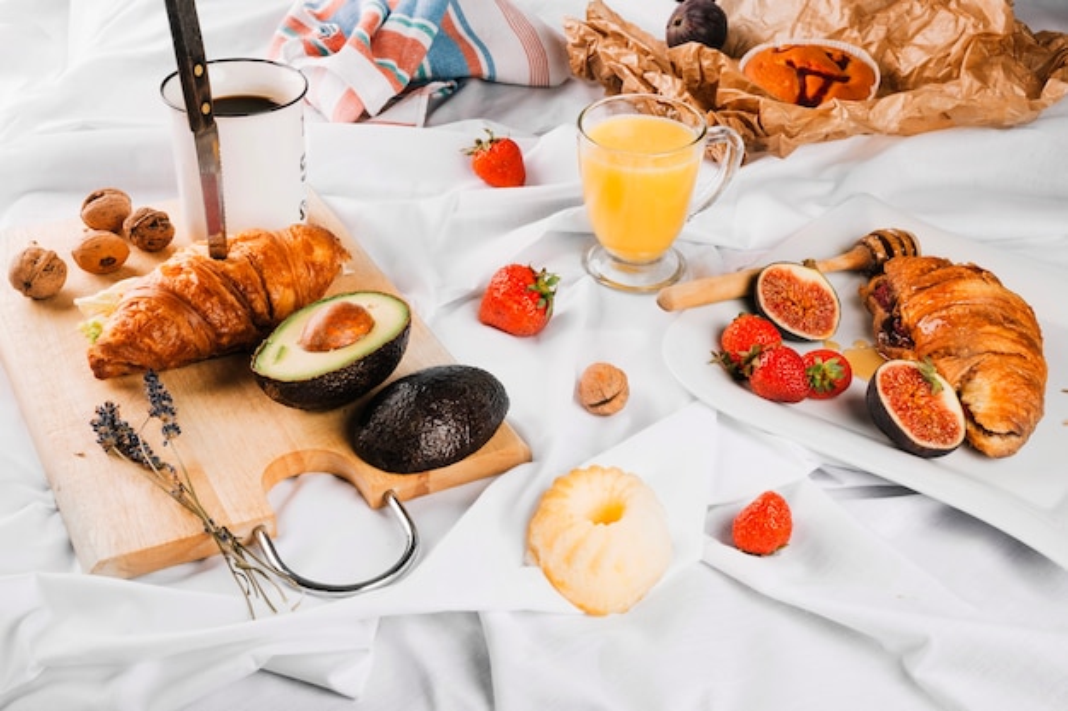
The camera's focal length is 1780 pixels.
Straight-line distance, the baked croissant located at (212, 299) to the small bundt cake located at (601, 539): 0.269 m.
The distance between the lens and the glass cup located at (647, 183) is 1.077 m.
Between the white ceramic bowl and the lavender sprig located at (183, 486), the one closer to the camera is the lavender sprig.
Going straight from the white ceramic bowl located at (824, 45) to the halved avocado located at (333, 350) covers 0.535 m.
